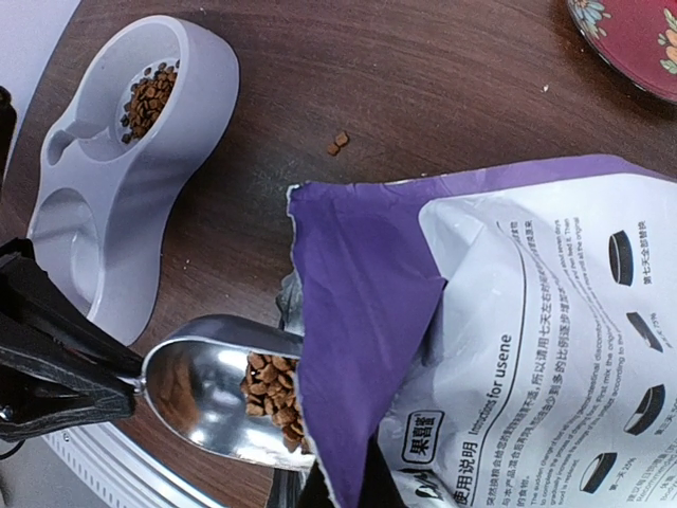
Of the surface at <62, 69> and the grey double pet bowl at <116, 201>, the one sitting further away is the surface at <62, 69>.
